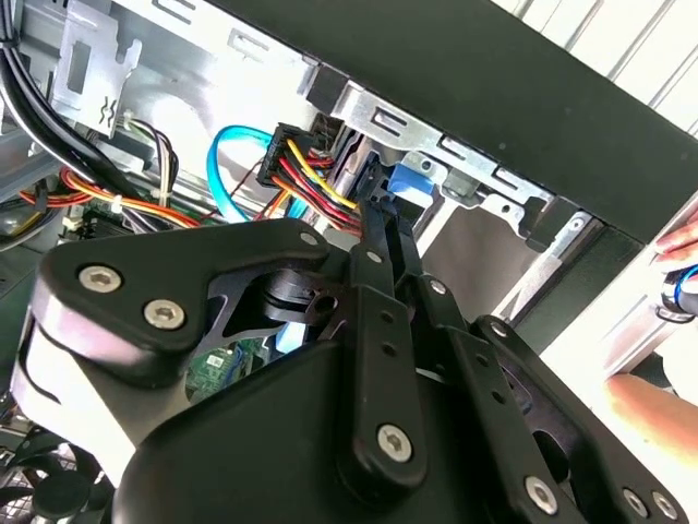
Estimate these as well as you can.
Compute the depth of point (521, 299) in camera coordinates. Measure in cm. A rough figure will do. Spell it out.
seventeen centimetres

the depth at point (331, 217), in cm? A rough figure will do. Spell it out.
seventeen centimetres

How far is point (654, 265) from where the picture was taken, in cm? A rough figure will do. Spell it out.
thirty-six centimetres

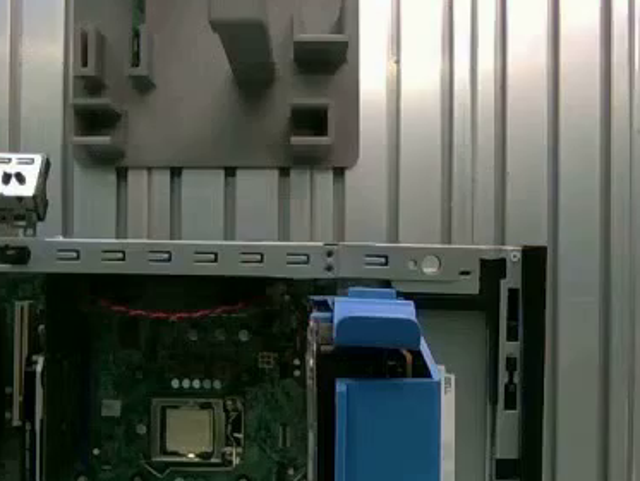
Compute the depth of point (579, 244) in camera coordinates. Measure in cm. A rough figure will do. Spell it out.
forty-eight centimetres

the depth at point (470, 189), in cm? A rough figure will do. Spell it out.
forty-seven centimetres

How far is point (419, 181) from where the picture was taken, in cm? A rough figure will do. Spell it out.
forty-seven centimetres

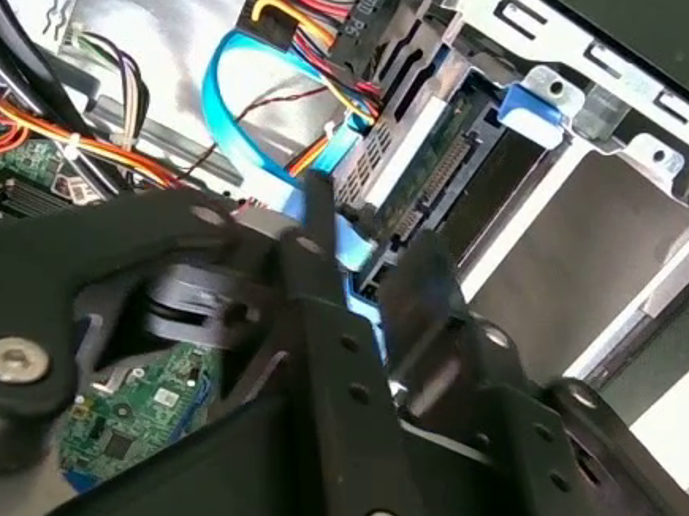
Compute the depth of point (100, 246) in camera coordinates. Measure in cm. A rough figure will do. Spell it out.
nine centimetres

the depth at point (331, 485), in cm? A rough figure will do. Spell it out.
seven centimetres

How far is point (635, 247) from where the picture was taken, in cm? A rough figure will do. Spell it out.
twenty-one centimetres

